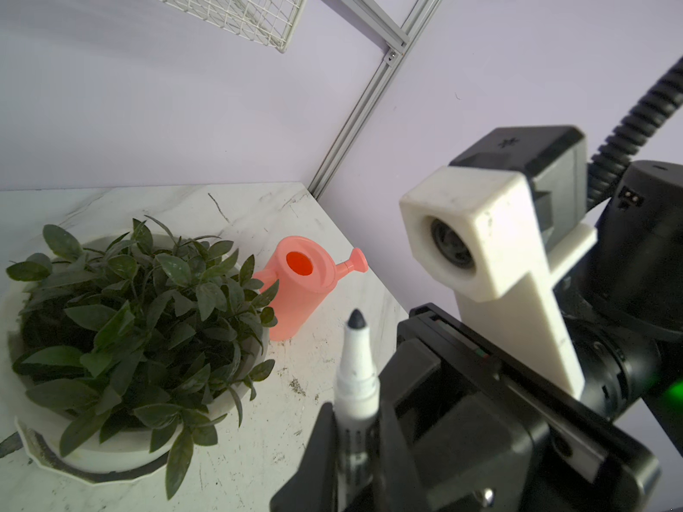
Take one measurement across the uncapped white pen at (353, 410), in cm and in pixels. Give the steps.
Real span ≈ 1.3 cm
Edges: (333, 410), (378, 412)
Span in the image = sqrt((378 - 333)^2 + (412 - 410)^2) = 45 px
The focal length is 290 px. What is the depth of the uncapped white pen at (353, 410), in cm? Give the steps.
Distance from the camera = focal length * real span / span in the image = 290 * 1.3 / 45 = 8.4 cm
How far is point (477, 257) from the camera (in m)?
0.074
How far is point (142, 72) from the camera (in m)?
0.352
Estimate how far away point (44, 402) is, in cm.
13.9
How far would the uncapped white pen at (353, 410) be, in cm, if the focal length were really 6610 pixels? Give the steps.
Distance from the camera = focal length * real span / span in the image = 6610 * 1.3 / 45 = 191.0 cm
